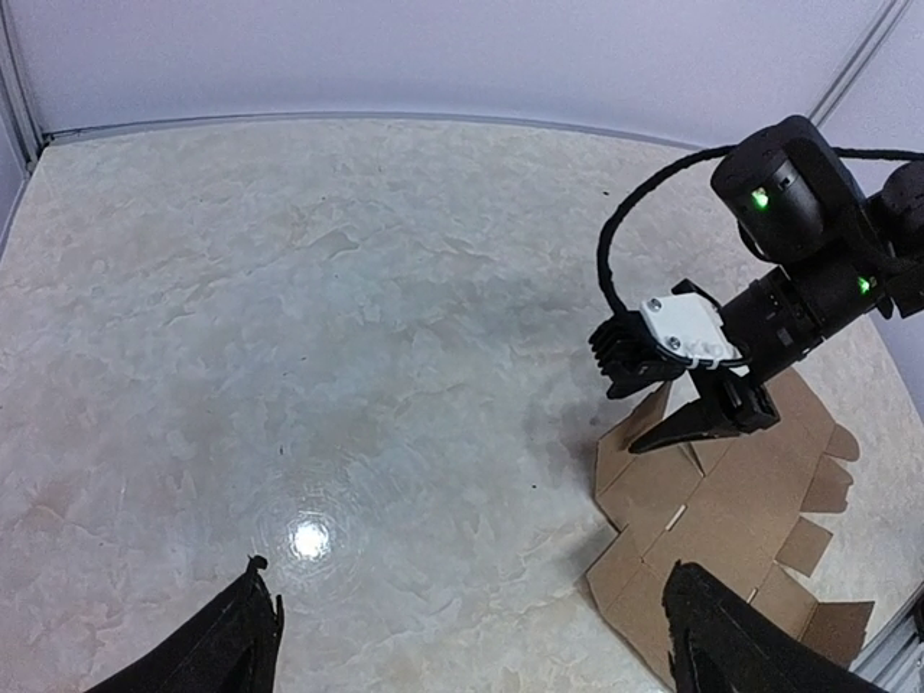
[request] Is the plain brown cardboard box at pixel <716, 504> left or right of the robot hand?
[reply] Right
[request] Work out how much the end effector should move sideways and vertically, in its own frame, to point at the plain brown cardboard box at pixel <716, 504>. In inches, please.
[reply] Right: 8.5in, down: 8.0in
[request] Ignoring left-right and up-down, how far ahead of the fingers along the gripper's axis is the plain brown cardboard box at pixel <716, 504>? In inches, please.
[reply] ~8.9in
